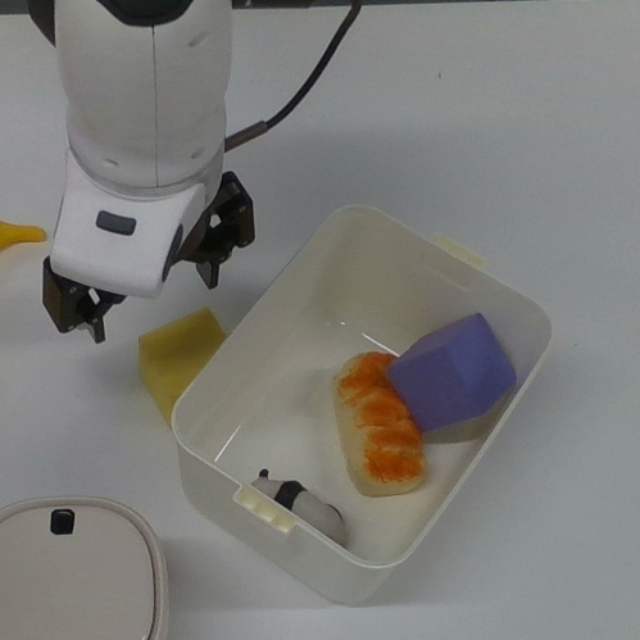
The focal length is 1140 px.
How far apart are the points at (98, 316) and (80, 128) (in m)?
0.193
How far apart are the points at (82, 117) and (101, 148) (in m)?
0.024
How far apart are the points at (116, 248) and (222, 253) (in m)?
0.184
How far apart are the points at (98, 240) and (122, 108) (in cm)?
9.0
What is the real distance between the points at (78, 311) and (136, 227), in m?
0.158
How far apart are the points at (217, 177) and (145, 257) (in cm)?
7.1
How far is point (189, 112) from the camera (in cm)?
55.7
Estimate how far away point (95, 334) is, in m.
0.804
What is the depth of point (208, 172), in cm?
62.5
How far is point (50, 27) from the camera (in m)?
0.586
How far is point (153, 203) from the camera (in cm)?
61.8
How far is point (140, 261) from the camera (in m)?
0.617
